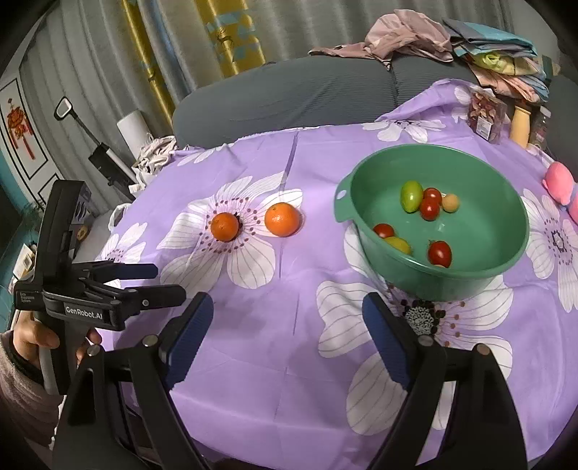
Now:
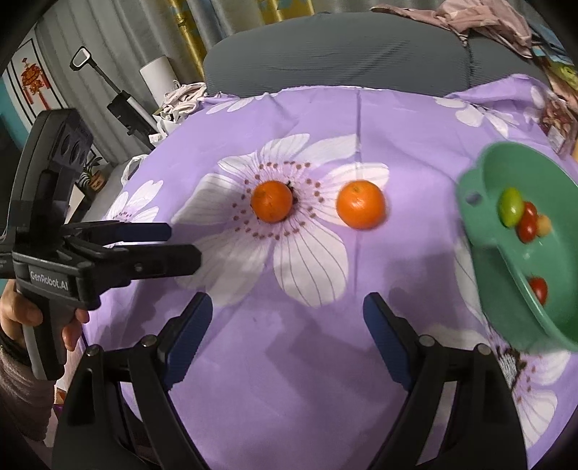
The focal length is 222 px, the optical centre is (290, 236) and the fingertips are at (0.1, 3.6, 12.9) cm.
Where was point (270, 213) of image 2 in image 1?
[222, 234]
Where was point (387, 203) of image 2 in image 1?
[302, 216]
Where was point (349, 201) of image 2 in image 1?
[271, 217]
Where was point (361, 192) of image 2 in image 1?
[277, 210]
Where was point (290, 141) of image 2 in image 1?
[238, 183]
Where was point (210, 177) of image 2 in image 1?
[182, 215]
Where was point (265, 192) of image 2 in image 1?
[218, 221]
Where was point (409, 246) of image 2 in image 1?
[315, 241]
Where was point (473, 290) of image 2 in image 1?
[358, 257]
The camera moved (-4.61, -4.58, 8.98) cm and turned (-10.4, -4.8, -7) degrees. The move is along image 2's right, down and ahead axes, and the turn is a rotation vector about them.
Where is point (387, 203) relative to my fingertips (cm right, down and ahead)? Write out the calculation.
In image 1: (302, 216)
Lens distortion: too large to triangulate
Depth by eye ≈ 20.1 cm
Right of the camera ≈ 9.4 cm
Down from the camera ≈ -3.2 cm
From the fingertips = (right, down, depth) - fingertips = (9.4, -3.2, 20.1) - (0.1, 3.6, 12.9) = (9.3, -6.8, 7.2) cm
Between the fingers? no
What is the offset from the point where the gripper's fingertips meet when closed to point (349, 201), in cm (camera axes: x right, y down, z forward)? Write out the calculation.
In image 1: (271, 217)
Lens distortion: small
With the camera's turn undone = (271, 217) rotated by (10.4, 4.8, 7) degrees = (294, 174)
Shift in x = 294 - 349 = -55 px
Pixels from centre = 294 - 290 = 4 px
Depth = (focal length · move right - pixels from centre · move ahead) / shift = (222 · (-4.61) - 4 · 8.98) / (-55) = (-1023.42 - 35.92) / (-55) = -1059.34 / (-55) = 19.3 cm
Right of the camera ≈ 5.3 cm
Down from the camera ≈ -3.2 cm
From the fingertips = (right, down, depth) - fingertips = (5.3, -3.2, 19.3) - (0.1, 3.6, 12.9) = (5.2, -6.8, 6.4) cm
Between the fingers? no
